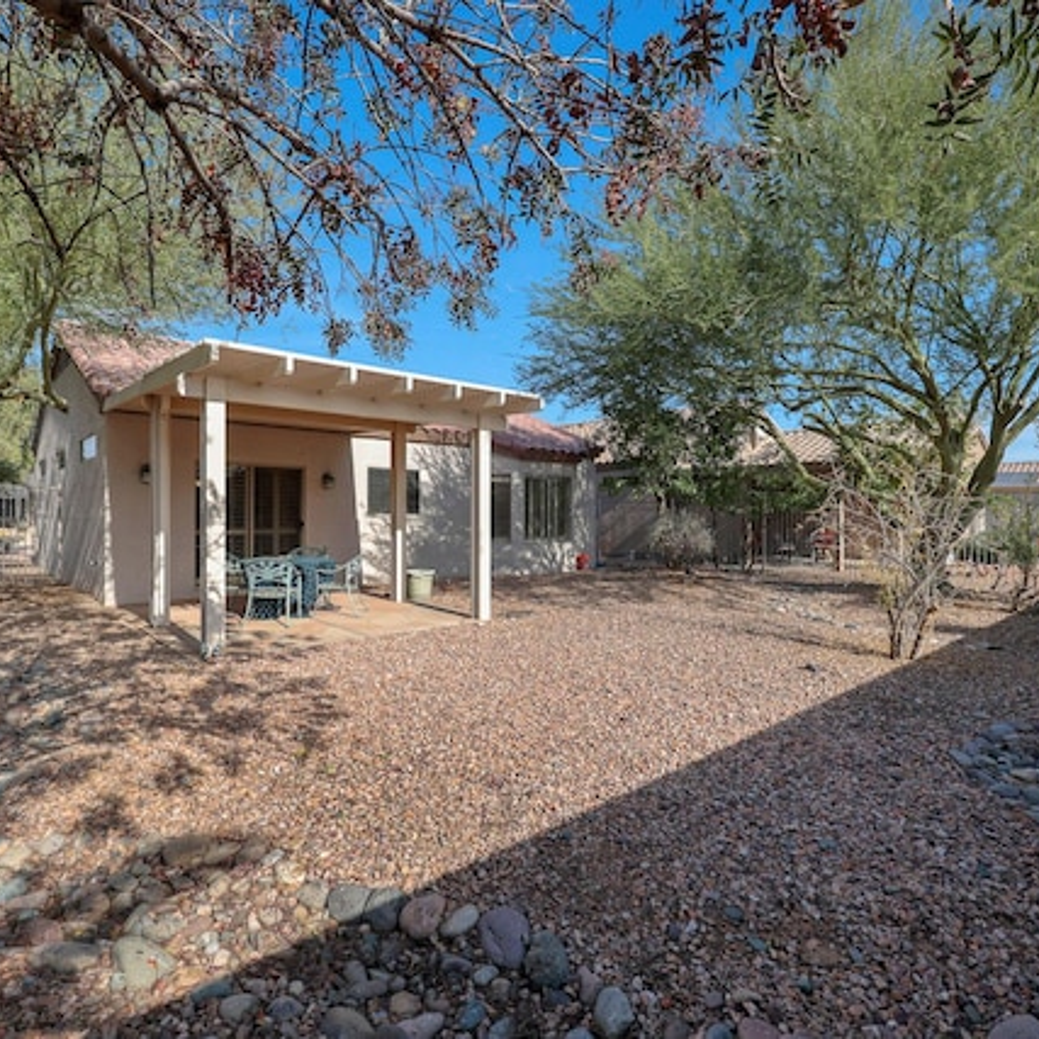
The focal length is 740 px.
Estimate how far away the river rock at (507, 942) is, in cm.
315.3
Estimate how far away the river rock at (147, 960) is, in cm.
306.4
